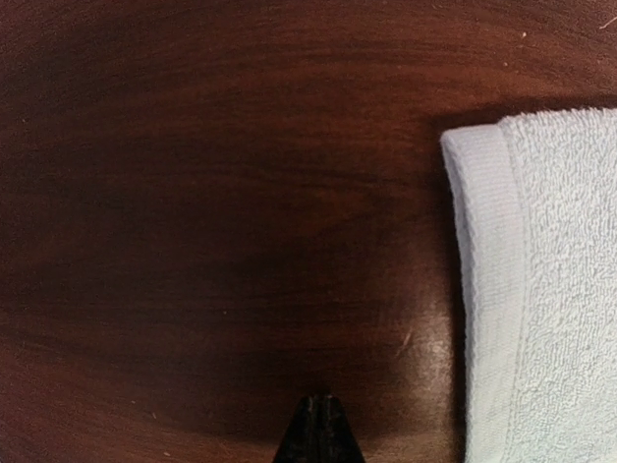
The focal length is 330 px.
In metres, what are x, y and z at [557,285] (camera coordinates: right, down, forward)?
(0.073, 0.015, 0.077)

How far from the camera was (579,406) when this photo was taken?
0.082 metres

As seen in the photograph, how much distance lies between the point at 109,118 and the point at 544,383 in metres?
0.162

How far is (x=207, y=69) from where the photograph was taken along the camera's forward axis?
0.081 m

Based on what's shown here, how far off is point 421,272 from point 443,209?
0.018 metres

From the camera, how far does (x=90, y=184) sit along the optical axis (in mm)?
89

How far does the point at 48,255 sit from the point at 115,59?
0.234ft

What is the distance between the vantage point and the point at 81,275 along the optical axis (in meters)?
0.094

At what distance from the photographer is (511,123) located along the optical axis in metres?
0.073

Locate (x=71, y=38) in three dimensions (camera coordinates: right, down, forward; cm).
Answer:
(-8.4, -6.9, 8.3)

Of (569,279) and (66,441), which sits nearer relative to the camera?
(569,279)

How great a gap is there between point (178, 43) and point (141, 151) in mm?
34

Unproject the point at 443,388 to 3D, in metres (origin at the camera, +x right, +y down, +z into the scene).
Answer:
(0.042, 0.049, 0.089)

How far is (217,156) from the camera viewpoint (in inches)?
3.33

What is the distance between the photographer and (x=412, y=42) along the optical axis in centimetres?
7.6

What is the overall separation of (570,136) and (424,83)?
0.047 m

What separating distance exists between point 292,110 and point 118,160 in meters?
0.054

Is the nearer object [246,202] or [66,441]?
[246,202]

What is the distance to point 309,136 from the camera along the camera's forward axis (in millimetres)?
82

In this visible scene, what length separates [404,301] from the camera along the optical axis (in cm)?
8.6
